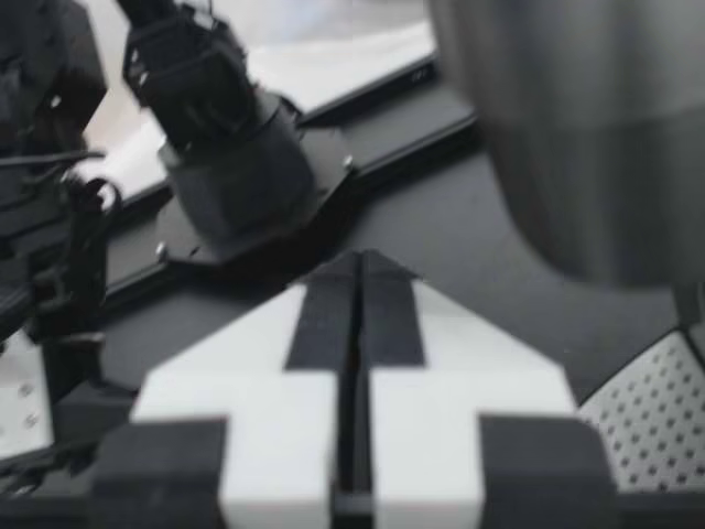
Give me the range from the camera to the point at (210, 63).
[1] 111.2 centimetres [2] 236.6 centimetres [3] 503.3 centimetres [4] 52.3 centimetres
[4] 52.3 centimetres
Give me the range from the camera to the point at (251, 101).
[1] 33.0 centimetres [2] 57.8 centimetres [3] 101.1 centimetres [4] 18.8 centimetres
[2] 57.8 centimetres
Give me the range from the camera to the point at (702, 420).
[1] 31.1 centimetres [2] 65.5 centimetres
[1] 31.1 centimetres
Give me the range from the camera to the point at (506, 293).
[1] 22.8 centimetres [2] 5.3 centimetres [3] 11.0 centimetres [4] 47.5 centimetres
[4] 47.5 centimetres
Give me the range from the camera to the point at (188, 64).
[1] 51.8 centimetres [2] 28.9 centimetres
[1] 51.8 centimetres
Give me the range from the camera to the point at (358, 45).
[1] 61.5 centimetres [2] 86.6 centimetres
[2] 86.6 centimetres
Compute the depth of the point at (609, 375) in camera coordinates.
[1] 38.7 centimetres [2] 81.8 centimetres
[1] 38.7 centimetres
